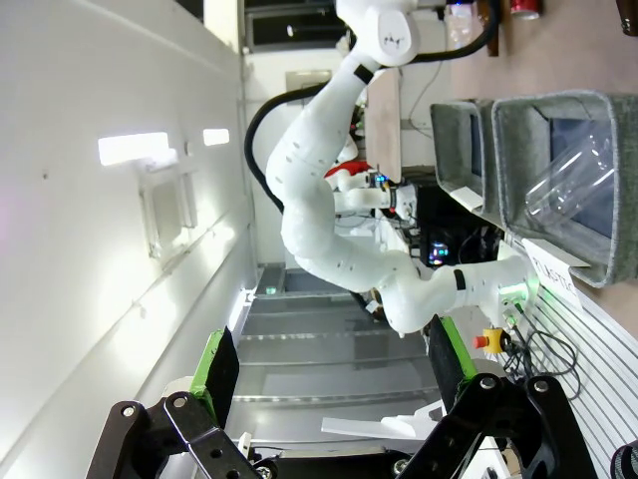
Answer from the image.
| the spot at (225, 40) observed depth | 4.9 metres |
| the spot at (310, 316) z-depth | 5.1 metres |
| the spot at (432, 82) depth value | 1.9 metres |
